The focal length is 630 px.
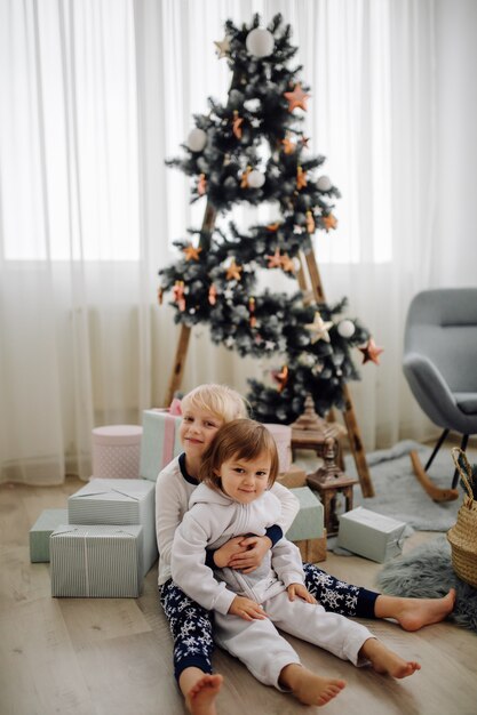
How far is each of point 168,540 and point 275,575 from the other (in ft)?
0.98

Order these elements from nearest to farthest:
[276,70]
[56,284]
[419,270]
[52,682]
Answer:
[52,682]
[276,70]
[56,284]
[419,270]

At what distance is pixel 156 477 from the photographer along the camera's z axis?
2.12m

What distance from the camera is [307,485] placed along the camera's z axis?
226cm

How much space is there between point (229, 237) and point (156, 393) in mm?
874

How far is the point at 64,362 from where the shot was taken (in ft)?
9.70

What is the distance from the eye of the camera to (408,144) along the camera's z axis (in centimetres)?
350

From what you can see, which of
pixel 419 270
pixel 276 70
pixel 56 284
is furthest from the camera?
pixel 419 270

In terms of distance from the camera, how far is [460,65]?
140 inches

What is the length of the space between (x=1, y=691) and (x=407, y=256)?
298 centimetres

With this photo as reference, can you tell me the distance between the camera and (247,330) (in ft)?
8.23

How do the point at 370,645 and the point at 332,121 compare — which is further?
the point at 332,121

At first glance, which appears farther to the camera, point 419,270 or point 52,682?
point 419,270

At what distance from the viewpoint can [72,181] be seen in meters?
2.81

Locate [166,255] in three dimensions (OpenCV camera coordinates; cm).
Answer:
(-35, -50, 307)

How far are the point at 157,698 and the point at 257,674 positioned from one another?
0.22 meters

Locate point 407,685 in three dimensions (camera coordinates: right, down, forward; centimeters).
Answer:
(38, 73, 139)

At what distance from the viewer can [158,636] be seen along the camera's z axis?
1.60 meters

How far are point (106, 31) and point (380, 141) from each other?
5.06 feet

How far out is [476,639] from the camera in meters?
1.59

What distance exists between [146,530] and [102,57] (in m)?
2.10

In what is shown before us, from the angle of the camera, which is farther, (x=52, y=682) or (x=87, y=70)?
(x=87, y=70)

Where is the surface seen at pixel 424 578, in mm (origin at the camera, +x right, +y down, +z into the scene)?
(548, 650, 1840)
